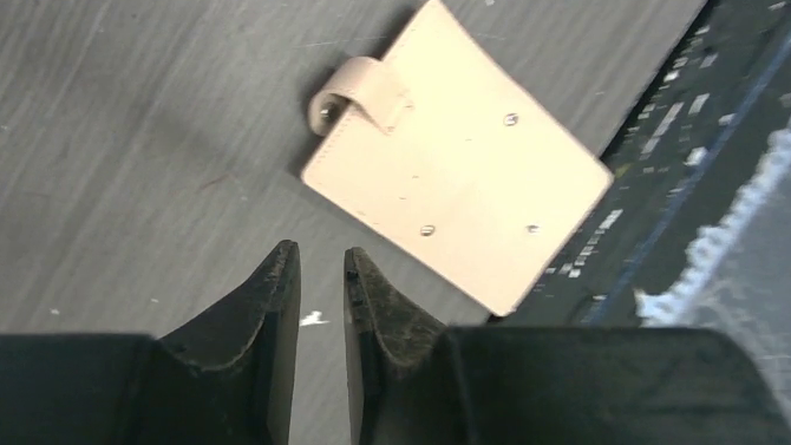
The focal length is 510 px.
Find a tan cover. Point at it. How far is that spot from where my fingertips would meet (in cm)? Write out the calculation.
Where the fingertips would meet: pixel (319, 254), depth ≈ 14.9 cm
Tan cover: pixel (448, 161), depth ≈ 26.3 cm
Ahead = object depth - fingertip depth = 26.3 - 14.9 = 11.4 cm
Right of the fingertips ≈ 6.4 cm
Down from the fingertips ≈ -3.4 cm
Distance = √(ahead² + right² + down²) = √(11.4² + 6.4² + (-3.4)²) = 13.5 cm
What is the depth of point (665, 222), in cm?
32.3
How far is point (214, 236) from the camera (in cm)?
25.0
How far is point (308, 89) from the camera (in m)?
0.243
